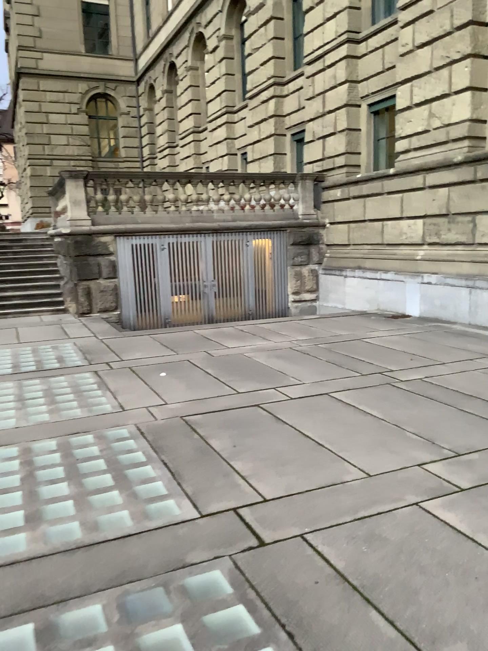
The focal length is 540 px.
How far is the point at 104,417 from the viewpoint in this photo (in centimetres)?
461

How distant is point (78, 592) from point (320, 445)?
6.72 ft

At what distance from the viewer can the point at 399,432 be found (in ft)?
13.5

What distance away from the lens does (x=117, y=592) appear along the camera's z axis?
2.34m

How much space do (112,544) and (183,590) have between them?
55 cm

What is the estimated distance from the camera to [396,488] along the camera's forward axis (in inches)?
126

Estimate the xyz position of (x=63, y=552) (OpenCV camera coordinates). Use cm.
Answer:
(-88, 115, 265)

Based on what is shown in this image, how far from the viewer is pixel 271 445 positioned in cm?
395

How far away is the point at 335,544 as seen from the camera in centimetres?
266

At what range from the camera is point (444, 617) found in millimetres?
2131

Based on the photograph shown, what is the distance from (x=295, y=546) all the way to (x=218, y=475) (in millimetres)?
925

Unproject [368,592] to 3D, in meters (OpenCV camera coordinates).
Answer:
(0.53, 1.16, 2.29)

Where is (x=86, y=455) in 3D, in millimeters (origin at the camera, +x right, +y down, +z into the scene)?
(-1108, 969, 3820)

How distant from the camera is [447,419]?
4.32m

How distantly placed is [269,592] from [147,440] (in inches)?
78.5

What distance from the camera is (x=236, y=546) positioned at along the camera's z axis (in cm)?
267
